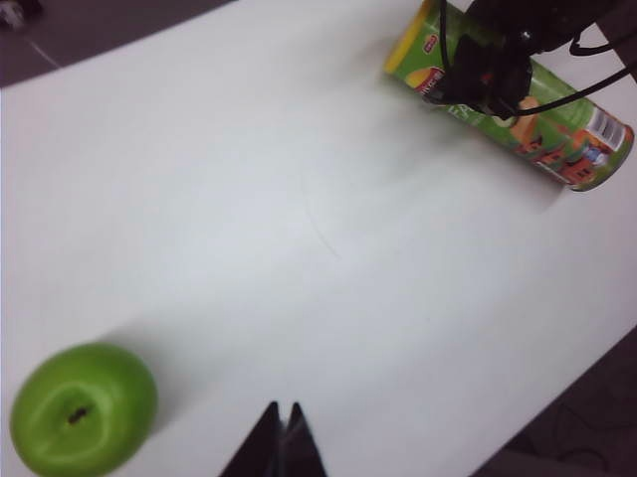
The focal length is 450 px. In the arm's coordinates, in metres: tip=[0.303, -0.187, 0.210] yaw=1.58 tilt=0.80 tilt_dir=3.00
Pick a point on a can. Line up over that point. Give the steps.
Can: pixel (575, 141)
Spot straight below the gripper: (260, 384)
Gap right in the image ≈ 0.236 m
Gap up in the image ≈ 0.191 m
Image right, in the arm's axes = (cos(yaw), sin(yaw)) = (cos(1.58), sin(1.58)) = (-0.009, 1.000)
Image up, in the arm's axes = (-sin(yaw), cos(yaw)) = (-1.000, -0.009)
Move = gap right · image right + gap up · image up = 0.236 · (-0.009, 1.000) + 0.191 · (-1.000, -0.009) = (-0.193, 0.234) m
Goal = tip + move = (0.303, -0.187) + (-0.193, 0.234) = (0.110, 0.047) m
Length of the move = √((-0.193)² + 0.234²) = 0.303 m
Lined up before the move (within 0.02 m)? 0.303 ≥ 0.02, so no
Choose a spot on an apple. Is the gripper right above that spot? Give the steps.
Apple: pixel (83, 412)
Spot straight below the gripper: (260, 384)
Gap right in the image ≈ -0.100 m
Gap up in the image ≈ -0.015 m
Image right, in the arm's axes = (cos(yaw), sin(yaw)) = (cos(1.58), sin(1.58)) = (-0.009, 1.000)
Image up, in the arm's axes = (-sin(yaw), cos(yaw)) = (-1.000, -0.009)
Move = gap right · image right + gap up · image up = -0.100 · (-0.009, 1.000) + (-0.015) · (-1.000, -0.009) = (0.016, -0.100) m
Goal = tip + move = (0.303, -0.187) + (0.016, -0.100) = (0.319, -0.287) m
Length of the move = √(0.016² + (-0.100)²) = 0.101 m
Lined up (within 0.02 m)? 0.101 ≥ 0.02, so no
